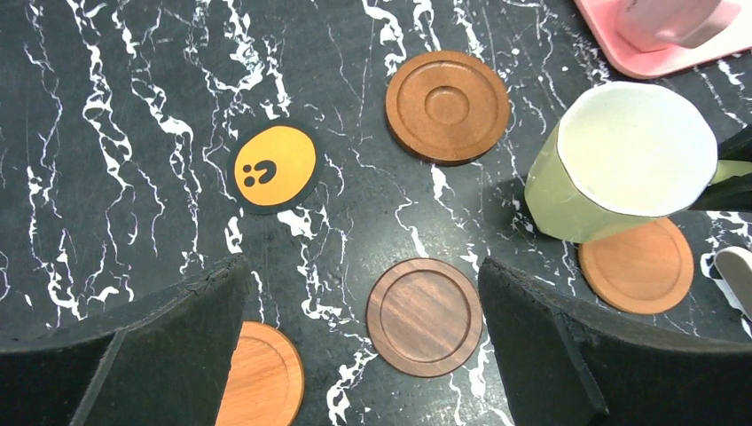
- the orange face-print coaster at [275, 155] width: 84 mm
- the brown rimmed coaster at [424, 312] depth estimate: 295 mm
- viewer distance to the orange face-print coaster at [275, 155]: 333 mm
- the light orange coaster at [635, 264] camera distance: 305 mm
